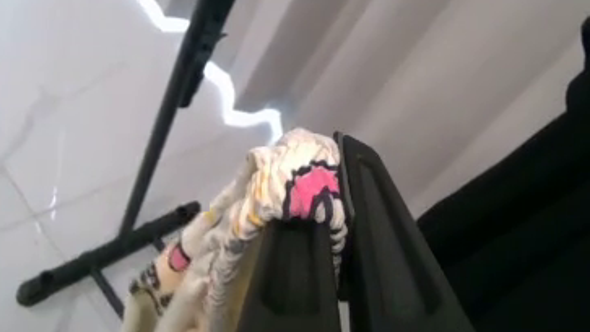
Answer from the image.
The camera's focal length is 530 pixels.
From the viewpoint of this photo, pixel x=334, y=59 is 43.9 in away.
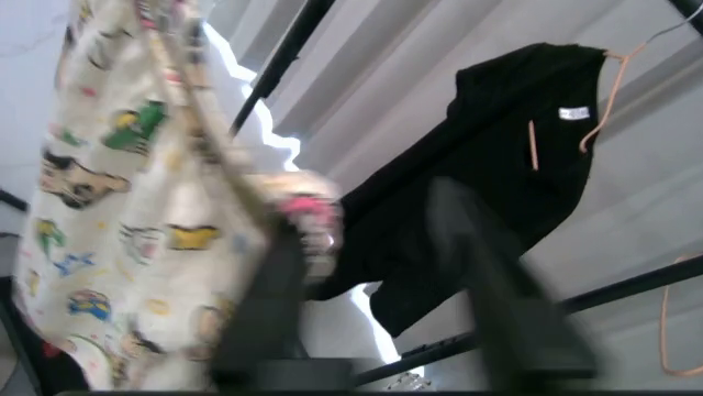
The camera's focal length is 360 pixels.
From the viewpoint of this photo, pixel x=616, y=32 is 30.0 in away.
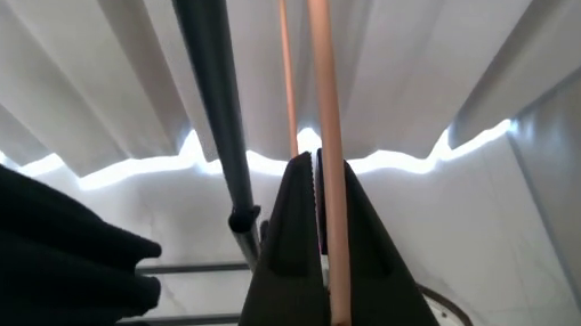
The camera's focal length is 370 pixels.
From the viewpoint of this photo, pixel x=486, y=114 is 45.8 in away.
